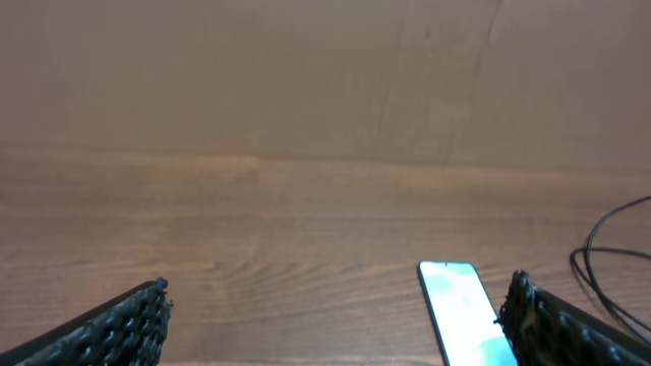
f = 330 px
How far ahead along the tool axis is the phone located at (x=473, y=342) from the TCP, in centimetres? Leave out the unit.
16.9
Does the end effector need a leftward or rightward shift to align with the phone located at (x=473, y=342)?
right
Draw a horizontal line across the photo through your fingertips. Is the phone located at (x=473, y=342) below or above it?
below
